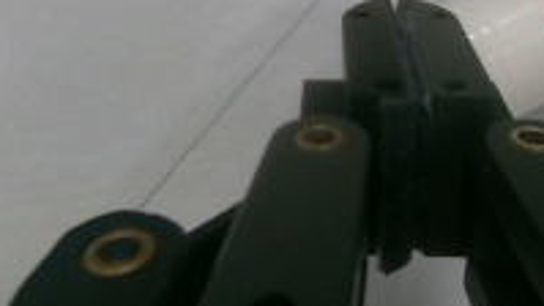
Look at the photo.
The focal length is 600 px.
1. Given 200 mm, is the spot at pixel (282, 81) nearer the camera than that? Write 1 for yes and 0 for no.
1
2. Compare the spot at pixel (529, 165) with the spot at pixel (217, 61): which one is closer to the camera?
Pretty sure it's the spot at pixel (529, 165).
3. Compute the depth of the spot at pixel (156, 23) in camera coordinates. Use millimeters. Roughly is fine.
The spot at pixel (156, 23) sits about 129 mm away.
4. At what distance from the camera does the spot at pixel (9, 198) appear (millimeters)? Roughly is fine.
The spot at pixel (9, 198) sits about 122 mm away.
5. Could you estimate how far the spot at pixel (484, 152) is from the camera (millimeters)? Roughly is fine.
Depth: 75 mm.
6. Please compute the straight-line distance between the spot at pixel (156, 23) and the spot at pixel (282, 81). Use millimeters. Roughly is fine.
Looks like 30 mm.
